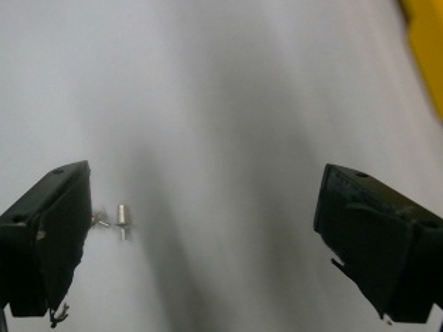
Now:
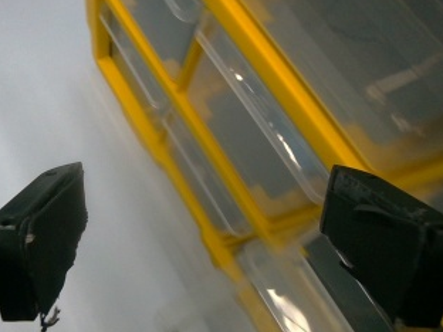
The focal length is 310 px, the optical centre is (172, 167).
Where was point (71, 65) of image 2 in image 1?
out of view
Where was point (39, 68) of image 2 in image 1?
out of view
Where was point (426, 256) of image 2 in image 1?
on the gripper
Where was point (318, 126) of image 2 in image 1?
out of view
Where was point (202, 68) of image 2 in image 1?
out of view
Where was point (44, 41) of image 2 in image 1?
out of view
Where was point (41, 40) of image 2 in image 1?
out of view
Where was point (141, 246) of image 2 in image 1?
hidden
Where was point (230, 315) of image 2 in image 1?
out of view
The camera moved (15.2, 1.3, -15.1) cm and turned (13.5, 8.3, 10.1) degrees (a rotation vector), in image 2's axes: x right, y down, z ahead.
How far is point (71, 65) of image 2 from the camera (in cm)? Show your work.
Match in image 1: out of view, so can't triangulate
Depth by eye ≈ 36.8 cm
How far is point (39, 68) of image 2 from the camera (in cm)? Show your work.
Match in image 1: out of view, so can't triangulate
Depth by eye ≈ 36.0 cm
